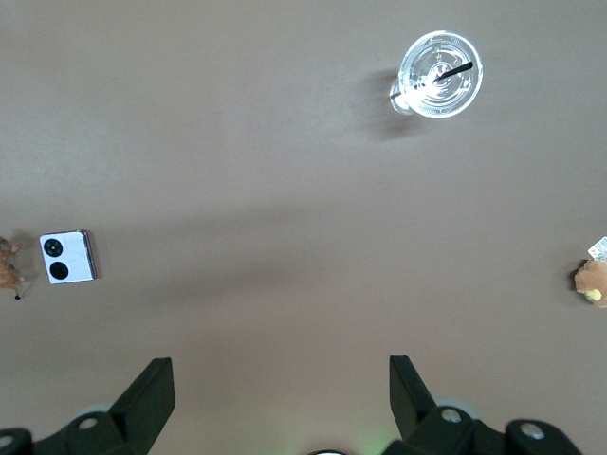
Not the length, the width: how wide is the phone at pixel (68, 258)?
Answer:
Approximately 8.1 cm
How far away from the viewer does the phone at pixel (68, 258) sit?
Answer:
Approximately 60.5 cm
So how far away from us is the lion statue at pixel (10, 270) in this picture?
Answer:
Approximately 61.0 cm
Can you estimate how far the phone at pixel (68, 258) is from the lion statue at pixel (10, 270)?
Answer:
Approximately 10.4 cm
